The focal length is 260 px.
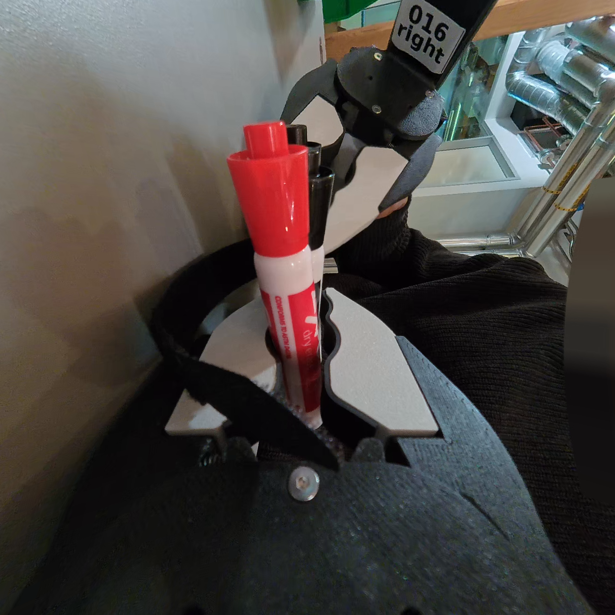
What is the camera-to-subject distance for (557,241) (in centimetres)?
277.1

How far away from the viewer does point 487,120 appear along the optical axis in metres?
3.44

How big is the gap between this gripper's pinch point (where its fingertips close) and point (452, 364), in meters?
0.22

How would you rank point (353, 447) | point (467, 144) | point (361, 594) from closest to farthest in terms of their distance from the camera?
point (361, 594)
point (353, 447)
point (467, 144)

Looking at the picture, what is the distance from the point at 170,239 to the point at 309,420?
0.09m

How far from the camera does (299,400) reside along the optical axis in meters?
0.10

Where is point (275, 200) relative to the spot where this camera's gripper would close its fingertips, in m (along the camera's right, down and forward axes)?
(-0.005, -0.014, -0.089)

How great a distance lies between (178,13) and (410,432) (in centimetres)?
15.6

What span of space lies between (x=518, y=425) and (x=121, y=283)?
32.2cm

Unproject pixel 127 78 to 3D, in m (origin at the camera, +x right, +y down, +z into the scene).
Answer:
(-0.050, -0.064, 0.072)

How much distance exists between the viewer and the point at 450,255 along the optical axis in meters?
0.41

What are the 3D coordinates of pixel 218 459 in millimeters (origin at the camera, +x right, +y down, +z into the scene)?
(-22, 37, 64)

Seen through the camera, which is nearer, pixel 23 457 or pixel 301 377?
pixel 23 457

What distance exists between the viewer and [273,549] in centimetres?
4.2

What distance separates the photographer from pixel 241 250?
117 millimetres

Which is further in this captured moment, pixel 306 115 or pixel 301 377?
pixel 306 115

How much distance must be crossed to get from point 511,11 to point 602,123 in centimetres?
103.7

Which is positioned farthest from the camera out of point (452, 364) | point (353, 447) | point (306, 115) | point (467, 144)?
point (467, 144)

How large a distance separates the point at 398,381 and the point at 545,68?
419.9 centimetres

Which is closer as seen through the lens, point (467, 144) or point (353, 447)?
point (353, 447)

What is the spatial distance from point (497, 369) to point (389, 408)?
0.27m

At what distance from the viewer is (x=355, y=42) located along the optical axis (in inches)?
80.42

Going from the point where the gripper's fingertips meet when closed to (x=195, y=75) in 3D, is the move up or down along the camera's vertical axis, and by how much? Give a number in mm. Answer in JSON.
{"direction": "up", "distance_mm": 82}

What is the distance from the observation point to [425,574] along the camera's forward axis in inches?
1.56

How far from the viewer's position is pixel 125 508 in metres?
0.05

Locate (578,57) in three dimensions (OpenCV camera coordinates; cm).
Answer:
(219.2, -202.4, 208.6)

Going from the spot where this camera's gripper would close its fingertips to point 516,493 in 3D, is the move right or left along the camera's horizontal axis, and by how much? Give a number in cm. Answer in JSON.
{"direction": "right", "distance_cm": 4.4}
